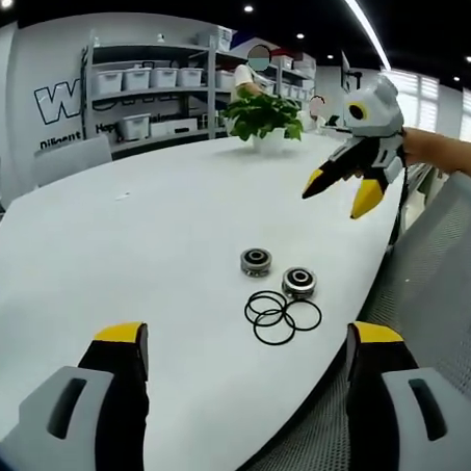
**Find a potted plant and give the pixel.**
[261, 115]

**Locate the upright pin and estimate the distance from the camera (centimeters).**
not in frame

